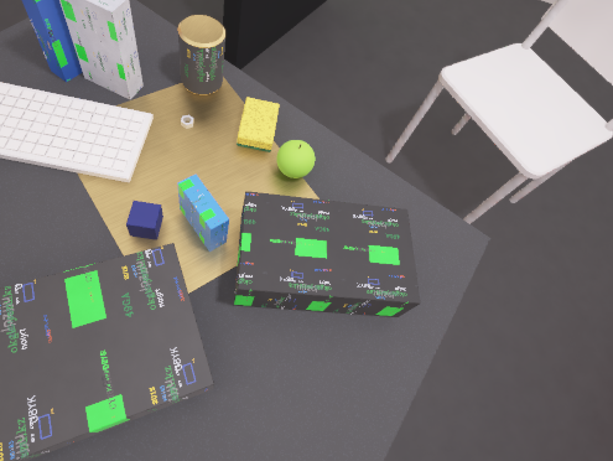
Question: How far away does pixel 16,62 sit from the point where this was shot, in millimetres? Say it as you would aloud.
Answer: six hundred fifty-five millimetres

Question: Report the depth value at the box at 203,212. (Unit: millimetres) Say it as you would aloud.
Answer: five hundred thirty millimetres

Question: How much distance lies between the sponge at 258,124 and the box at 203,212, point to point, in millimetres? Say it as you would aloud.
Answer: two hundred eighteen millimetres

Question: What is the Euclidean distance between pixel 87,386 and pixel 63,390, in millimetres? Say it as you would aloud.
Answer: twenty-three millimetres

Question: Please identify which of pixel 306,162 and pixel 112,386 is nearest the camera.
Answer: pixel 112,386

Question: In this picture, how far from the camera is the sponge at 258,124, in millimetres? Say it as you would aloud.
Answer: six hundred seventy-five millimetres

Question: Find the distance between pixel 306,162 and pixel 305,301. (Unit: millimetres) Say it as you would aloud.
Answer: two hundred eighteen millimetres

